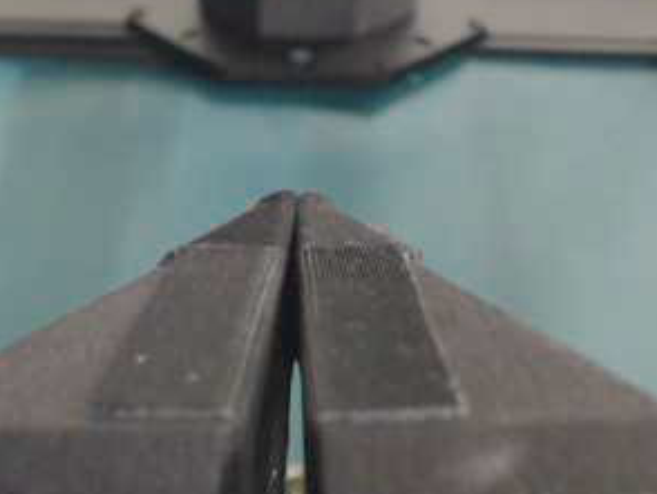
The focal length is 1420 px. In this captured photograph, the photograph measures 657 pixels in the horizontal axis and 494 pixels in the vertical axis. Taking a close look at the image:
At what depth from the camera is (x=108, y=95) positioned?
0.764 metres

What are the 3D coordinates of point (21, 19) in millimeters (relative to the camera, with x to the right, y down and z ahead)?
(-178, -132, 817)

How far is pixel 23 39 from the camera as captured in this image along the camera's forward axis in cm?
80.3

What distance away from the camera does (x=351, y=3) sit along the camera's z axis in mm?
755

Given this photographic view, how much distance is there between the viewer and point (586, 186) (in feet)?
2.271

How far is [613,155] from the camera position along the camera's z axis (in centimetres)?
71.5

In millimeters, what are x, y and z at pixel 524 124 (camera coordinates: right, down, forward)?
(102, -64, 742)

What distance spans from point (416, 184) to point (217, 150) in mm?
103

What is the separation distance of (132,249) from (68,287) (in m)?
0.038

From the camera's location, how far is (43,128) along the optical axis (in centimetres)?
73.3

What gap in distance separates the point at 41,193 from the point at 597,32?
13.74 inches

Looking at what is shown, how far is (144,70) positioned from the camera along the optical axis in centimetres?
78.8

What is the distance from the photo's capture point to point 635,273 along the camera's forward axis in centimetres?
63.1

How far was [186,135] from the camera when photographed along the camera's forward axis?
729 mm

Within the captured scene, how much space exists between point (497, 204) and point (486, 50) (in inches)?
6.34

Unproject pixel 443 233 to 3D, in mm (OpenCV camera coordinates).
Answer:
(53, -6, 657)
